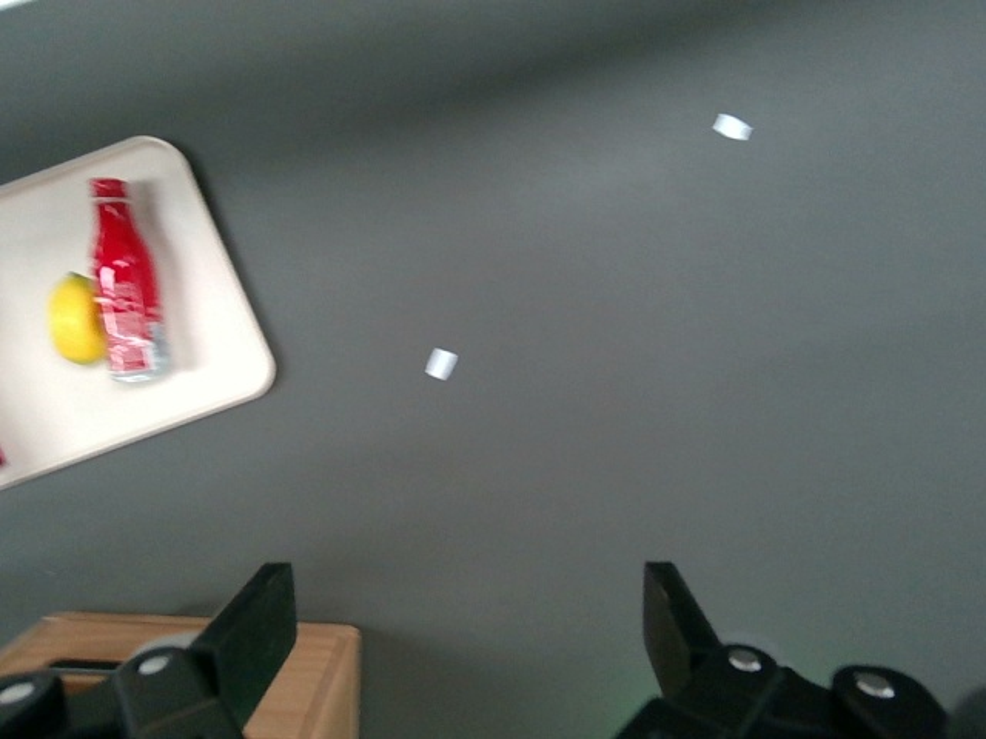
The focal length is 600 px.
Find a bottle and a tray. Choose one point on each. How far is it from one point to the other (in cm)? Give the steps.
Bottle: at (128, 299), depth ≈ 54.5 cm
Tray: at (67, 414), depth ≈ 59.7 cm
Difference across the image ≈ 14.7 cm
Depth difference = 59.7 - 54.5 = 5.2 cm
Total distance = sqrt(difference across the image^2 + depth difference^2) = sqrt(14.7^2 + 5.2^2) = 15.6 cm
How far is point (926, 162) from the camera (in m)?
0.605
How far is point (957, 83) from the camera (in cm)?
59.4
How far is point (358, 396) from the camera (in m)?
0.613
